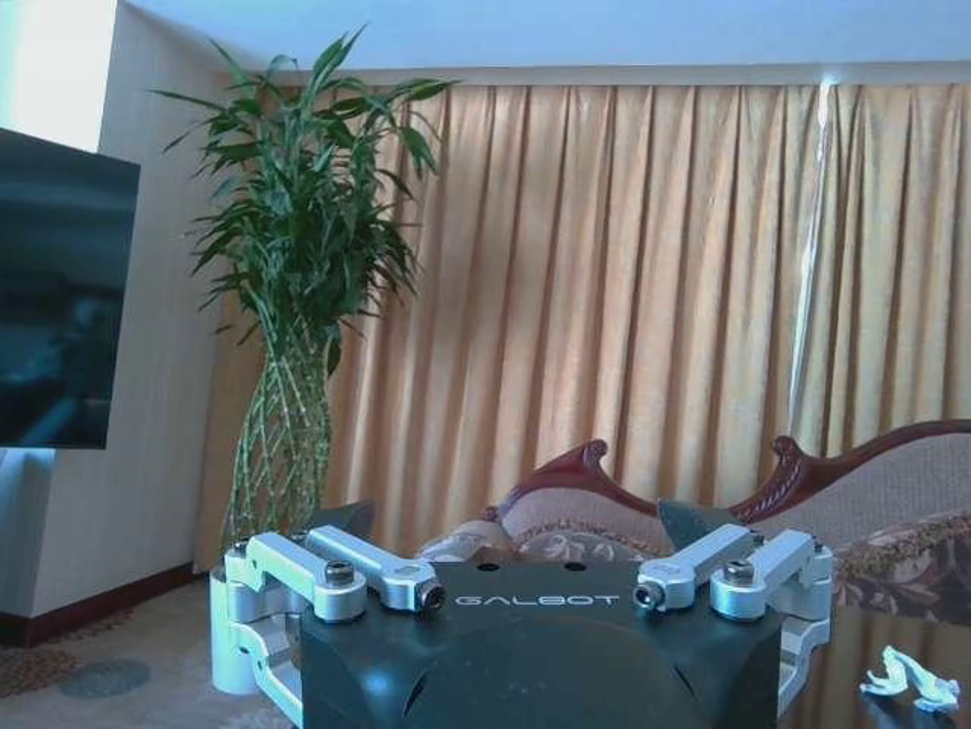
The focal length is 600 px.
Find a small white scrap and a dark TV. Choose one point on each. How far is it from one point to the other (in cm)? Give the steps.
Small white scrap: pixel (901, 675), depth ≈ 49.8 cm
Dark TV: pixel (65, 198), depth ≈ 183.6 cm
Offset across the image ≈ 183.8 cm
Depth offset = 183.6 − 49.8 = 133.8 cm
Distance = √(offset across the image² + depth offset²) = √(183.8² + 133.8²) = 227.3 cm
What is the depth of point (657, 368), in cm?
237.1
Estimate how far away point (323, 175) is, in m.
1.86
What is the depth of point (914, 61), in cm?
204.8
